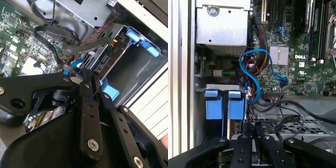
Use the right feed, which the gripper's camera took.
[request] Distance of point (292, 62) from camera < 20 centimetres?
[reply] No.
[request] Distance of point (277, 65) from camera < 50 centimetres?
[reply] Yes.
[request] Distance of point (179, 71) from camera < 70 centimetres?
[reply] Yes.
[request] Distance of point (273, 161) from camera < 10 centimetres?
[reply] Yes.
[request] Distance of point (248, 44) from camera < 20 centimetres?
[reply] No.
